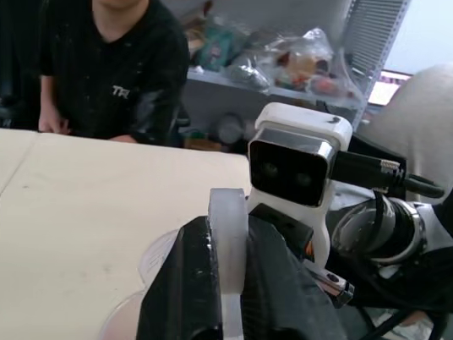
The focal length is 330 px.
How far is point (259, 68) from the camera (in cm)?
139.6
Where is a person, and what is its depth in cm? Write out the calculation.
Pixel: (106, 66)
Opposite edges: (36, 60), (187, 74)
Span in pixels = √((187 - 36)² + (74 - 60)²) = 152 px
Physical span ≈ 41.7 cm
Depth = focal length × physical span / span in pixels = 330 × 41.7 / 152 = 90.5 cm
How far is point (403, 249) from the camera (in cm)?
28.8
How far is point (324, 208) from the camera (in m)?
0.18
